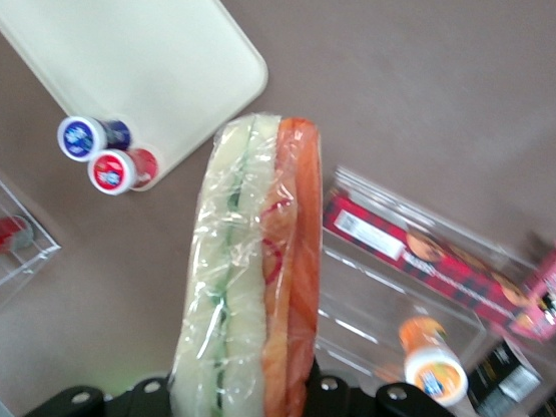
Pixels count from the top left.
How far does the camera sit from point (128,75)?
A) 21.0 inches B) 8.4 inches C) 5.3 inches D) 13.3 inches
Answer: A
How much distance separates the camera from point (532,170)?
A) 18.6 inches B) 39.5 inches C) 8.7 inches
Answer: A
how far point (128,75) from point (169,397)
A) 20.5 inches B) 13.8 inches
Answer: A
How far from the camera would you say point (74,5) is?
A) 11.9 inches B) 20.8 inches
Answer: B
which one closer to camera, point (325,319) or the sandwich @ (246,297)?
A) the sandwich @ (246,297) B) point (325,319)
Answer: A
